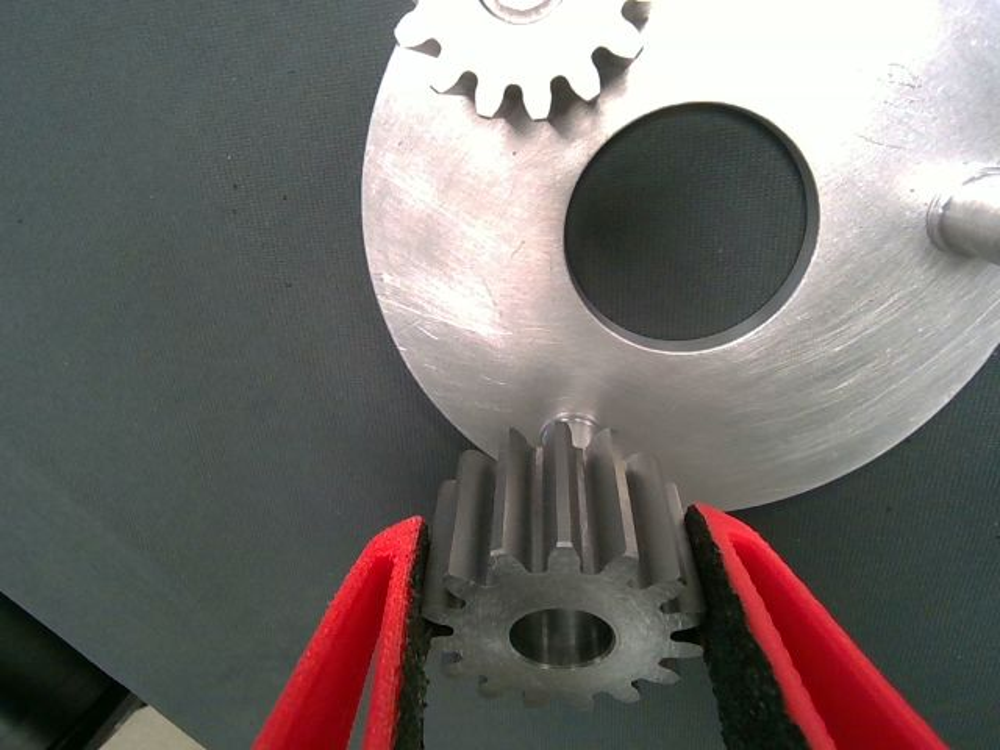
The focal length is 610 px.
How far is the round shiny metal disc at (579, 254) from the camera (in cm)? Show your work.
Real size ~ 12.1 cm
Endpoints: (367, 254), (946, 254)
Apparent size = 946 - 367 = 579 px
Depth = focal length * real size / apparent size = 610 * 12.1 / 579 = 12.7 cm
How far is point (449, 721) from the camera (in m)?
0.205
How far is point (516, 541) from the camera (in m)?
0.082
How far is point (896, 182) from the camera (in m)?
0.116
